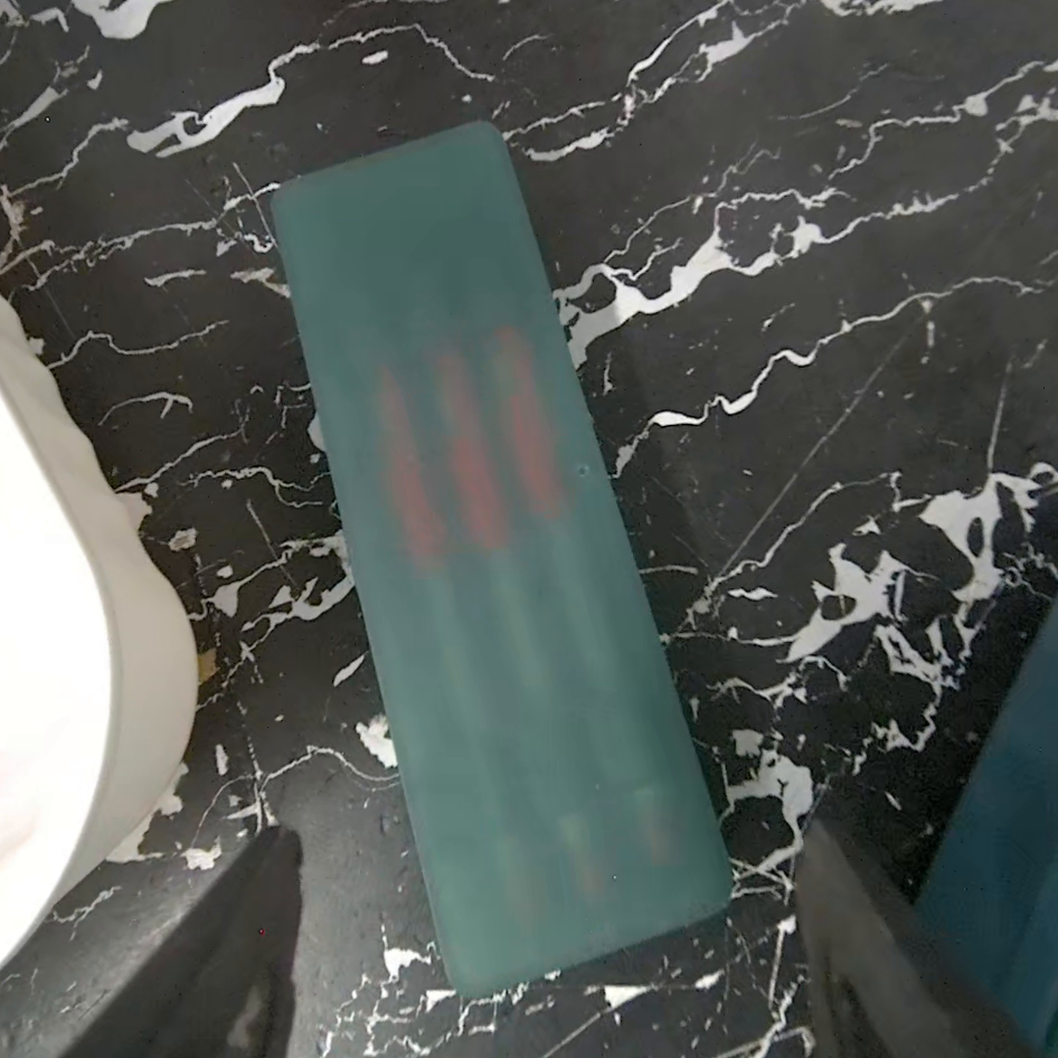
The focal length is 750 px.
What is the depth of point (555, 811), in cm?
16.9
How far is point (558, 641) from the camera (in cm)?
17.8
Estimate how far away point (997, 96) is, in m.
0.229
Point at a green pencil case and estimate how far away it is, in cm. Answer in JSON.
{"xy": [561, 815], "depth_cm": 16.9}
